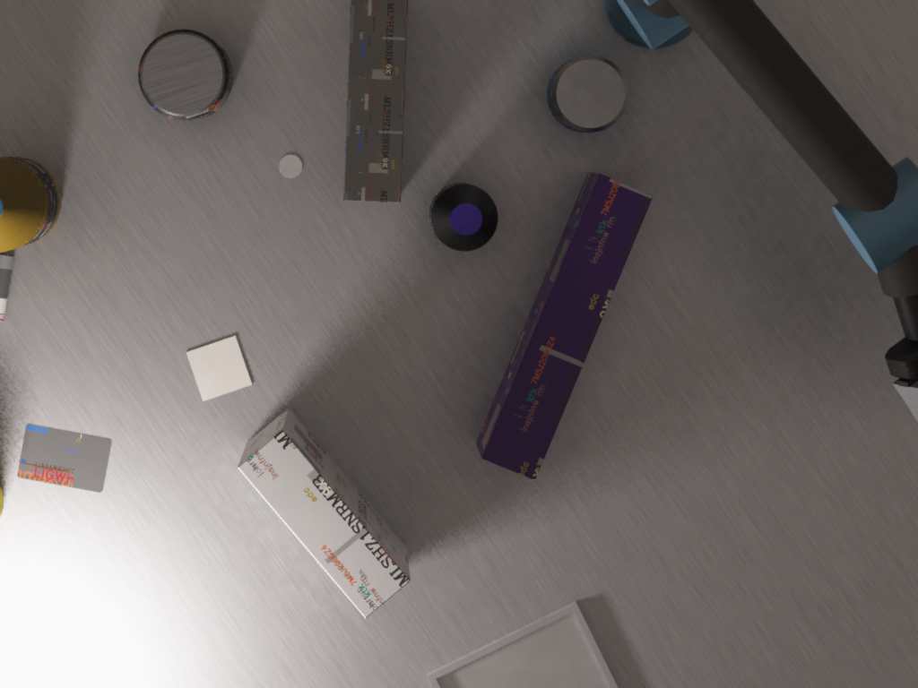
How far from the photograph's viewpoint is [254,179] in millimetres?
3763

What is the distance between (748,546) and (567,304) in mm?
365

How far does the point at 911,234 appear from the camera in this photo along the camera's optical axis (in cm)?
345.3

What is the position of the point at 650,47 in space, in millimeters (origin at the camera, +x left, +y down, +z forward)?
(-181, -281, 3599)

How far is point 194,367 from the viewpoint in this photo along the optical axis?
3.768 meters

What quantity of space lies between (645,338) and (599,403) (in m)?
0.080

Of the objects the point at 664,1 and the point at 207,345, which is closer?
the point at 664,1

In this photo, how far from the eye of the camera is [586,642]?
3.793m

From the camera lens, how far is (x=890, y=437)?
3793 mm

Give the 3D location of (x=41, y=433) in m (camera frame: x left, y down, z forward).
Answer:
(0.413, 0.088, 3.770)

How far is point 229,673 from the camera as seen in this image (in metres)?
3.789

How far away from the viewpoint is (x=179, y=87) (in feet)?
11.840

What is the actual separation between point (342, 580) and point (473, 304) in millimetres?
393

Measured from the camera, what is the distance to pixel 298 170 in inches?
148.08

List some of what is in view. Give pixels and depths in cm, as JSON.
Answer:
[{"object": "box", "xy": [326, 512], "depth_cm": 349.9}, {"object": "card", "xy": [64, 458], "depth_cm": 377.2}]

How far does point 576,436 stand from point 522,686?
0.837 ft

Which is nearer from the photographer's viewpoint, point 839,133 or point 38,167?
point 839,133
